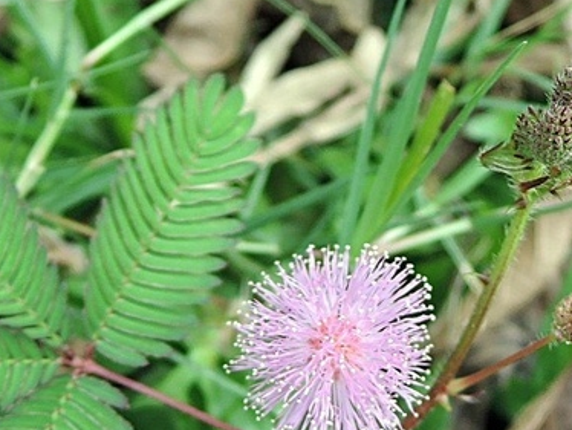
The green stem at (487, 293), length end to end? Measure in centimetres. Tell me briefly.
I'd put the green stem at (487, 293) at 2.0 centimeters.
